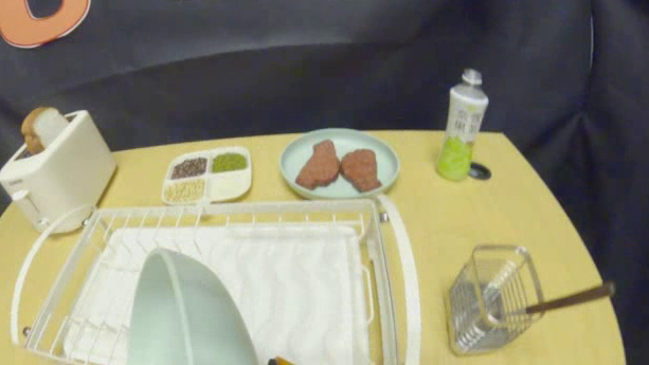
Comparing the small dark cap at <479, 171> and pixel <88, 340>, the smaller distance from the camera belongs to pixel <88, 340>.
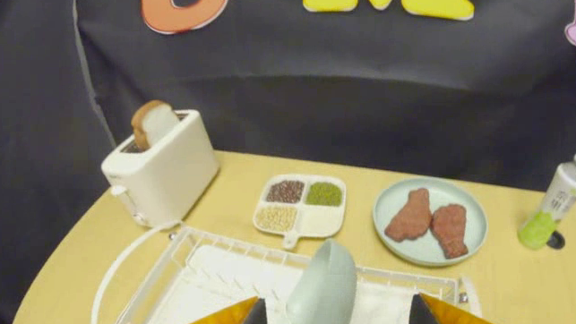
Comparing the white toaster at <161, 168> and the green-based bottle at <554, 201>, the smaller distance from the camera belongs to the green-based bottle.
